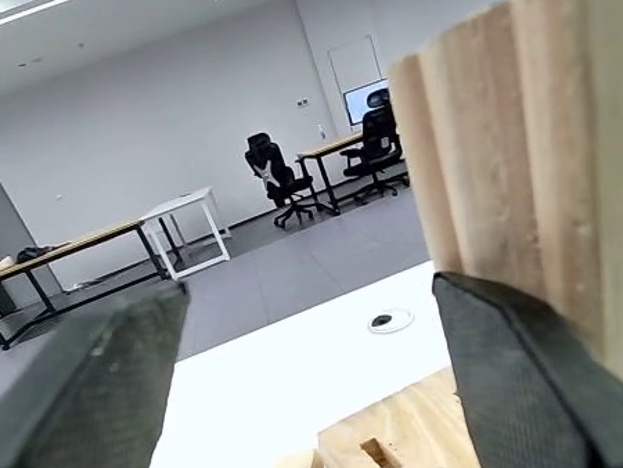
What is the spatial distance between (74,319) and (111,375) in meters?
0.013

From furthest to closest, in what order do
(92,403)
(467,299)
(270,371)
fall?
(270,371), (467,299), (92,403)

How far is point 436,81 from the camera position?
0.093 meters

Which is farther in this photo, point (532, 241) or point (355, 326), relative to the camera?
point (355, 326)

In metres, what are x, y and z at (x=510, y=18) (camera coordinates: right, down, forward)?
(0.033, -0.036, 0.076)

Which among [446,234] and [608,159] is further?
[446,234]

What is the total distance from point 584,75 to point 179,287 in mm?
84

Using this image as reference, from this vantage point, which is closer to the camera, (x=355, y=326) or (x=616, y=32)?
(x=616, y=32)

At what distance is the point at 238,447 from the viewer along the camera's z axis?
366 mm

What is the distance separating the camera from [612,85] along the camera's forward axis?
6.7 cm

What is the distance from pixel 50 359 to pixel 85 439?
0.013 meters

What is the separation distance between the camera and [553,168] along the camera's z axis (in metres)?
0.071

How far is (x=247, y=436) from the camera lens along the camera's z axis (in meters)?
0.378

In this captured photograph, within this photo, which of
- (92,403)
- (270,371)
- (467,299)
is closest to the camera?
(92,403)

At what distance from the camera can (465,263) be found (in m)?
0.094

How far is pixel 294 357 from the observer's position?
0.489 m

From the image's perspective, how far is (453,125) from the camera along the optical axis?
0.292ft

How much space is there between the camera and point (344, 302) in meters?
0.592

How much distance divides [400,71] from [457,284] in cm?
5.5

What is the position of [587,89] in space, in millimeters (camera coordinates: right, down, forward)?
(42, -22, 68)

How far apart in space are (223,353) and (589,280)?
1.735 feet

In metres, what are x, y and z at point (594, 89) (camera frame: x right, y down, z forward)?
(0.042, -0.022, 0.068)
